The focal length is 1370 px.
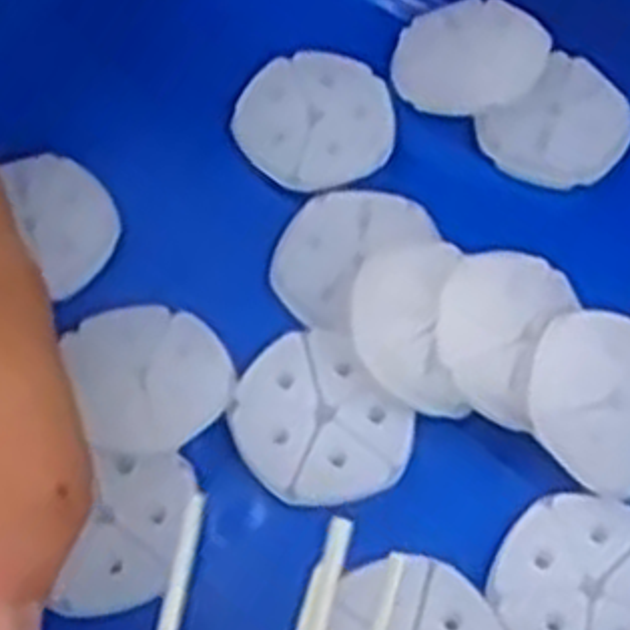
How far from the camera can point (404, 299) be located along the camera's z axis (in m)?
0.293

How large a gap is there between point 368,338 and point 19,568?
0.384ft

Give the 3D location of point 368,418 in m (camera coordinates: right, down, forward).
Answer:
(0.011, 0.022, 0.292)

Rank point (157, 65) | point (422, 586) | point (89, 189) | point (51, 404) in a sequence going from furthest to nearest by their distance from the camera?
1. point (157, 65)
2. point (89, 189)
3. point (422, 586)
4. point (51, 404)

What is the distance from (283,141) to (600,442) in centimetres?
10.4

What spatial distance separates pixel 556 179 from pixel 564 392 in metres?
0.064

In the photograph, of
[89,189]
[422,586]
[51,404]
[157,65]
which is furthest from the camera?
[157,65]

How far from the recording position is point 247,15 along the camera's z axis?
1.201 feet

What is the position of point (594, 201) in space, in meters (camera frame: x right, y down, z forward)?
(0.067, -0.027, 0.329)

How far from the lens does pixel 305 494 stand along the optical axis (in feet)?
0.938

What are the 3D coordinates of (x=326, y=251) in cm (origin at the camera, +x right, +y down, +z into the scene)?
(0.3, -1.4, 31.1)

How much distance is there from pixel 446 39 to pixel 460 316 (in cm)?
8.4

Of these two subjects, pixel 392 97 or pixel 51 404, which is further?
pixel 392 97

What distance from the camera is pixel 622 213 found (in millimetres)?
328

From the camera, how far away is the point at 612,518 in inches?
11.15

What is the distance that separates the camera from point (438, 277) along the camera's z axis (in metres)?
0.295

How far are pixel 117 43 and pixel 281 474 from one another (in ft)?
0.425

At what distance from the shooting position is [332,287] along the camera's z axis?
0.308 meters

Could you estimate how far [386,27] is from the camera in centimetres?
37.5

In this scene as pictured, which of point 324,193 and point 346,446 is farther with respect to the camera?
point 324,193

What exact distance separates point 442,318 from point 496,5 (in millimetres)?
94

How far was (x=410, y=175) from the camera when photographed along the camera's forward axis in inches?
12.94

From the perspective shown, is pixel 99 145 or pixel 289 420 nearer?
pixel 289 420
